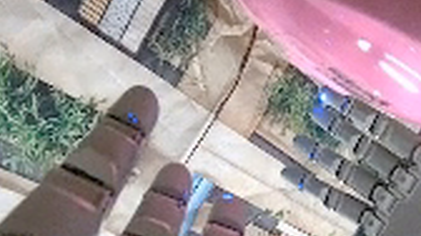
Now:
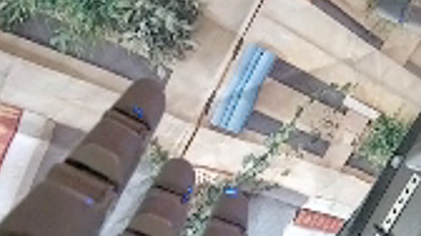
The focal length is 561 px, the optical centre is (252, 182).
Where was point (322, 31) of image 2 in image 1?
[257, 163]
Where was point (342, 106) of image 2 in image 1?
[275, 230]
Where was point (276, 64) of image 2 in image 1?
[214, 190]
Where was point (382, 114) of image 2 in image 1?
out of view
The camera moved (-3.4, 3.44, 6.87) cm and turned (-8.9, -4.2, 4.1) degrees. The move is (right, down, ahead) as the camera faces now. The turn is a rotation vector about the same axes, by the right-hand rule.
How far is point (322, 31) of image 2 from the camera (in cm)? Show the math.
In image 1: (257, 163)
Lens distortion: small, but non-square pixels can throw off triangulation
Depth ≈ 79.6 cm
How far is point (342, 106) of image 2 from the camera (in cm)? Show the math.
In image 1: (275, 230)
Lens distortion: small, but non-square pixels can throw off triangulation
Depth ≈ 90.5 cm
